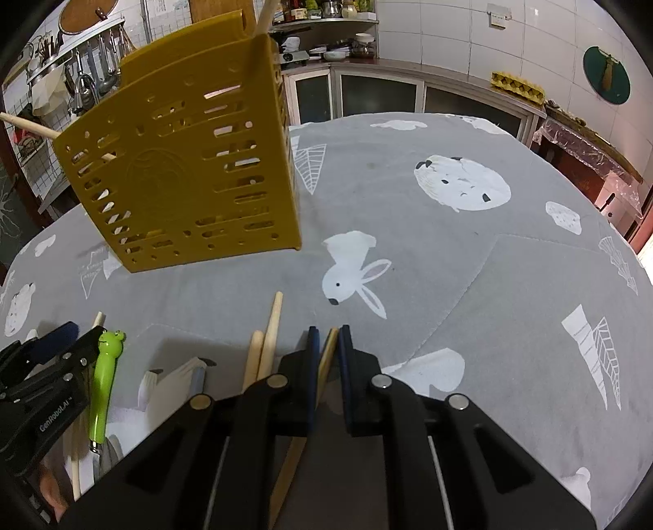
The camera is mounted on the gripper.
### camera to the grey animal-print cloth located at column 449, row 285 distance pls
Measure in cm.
Measured from the camera, the grey animal-print cloth located at column 449, row 285 is 13.8 centimetres away.

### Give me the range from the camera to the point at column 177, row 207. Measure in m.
The point at column 177, row 207 sits 0.130 metres from the camera.

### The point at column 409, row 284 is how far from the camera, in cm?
Relative to the camera, the point at column 409, row 284 sits at a depth of 14.1 centimetres.

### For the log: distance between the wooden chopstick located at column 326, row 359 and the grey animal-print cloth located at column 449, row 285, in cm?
The straight-line distance between the wooden chopstick located at column 326, row 359 and the grey animal-print cloth located at column 449, row 285 is 8.4 centimetres.

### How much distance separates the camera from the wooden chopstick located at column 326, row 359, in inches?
The wooden chopstick located at column 326, row 359 lies at roughly 4.6 inches from the camera.

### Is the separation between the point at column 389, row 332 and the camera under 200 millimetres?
yep

